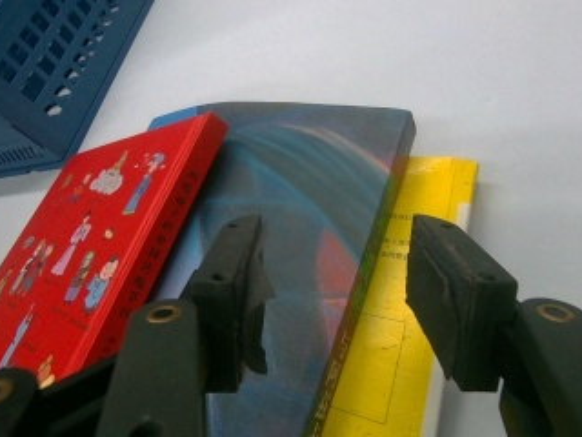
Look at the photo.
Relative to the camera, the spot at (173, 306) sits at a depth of 71 mm.
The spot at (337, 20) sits 262 mm from the camera.
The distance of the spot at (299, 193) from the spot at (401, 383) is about 78 mm.
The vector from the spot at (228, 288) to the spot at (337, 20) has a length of 243 mm.
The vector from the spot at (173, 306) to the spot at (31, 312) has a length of 154 mm.
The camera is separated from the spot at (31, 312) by 185 mm.
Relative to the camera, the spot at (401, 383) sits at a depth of 127 mm.
